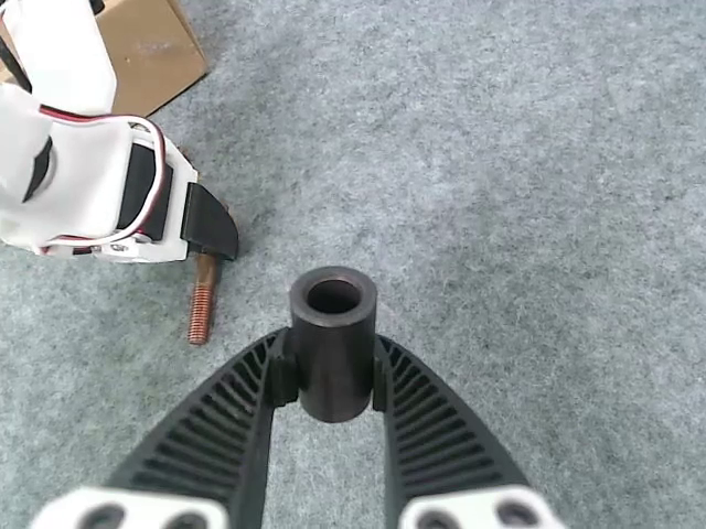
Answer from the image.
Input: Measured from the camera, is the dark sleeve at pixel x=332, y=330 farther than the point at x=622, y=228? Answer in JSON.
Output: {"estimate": false}
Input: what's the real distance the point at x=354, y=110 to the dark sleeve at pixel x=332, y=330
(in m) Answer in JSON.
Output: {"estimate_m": 0.218}
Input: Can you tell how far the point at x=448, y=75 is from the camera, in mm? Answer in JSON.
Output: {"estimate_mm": 286}
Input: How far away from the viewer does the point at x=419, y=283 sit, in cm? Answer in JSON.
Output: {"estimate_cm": 24.1}
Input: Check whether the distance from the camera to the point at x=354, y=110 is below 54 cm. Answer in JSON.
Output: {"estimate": true}
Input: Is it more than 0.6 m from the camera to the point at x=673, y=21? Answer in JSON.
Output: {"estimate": false}
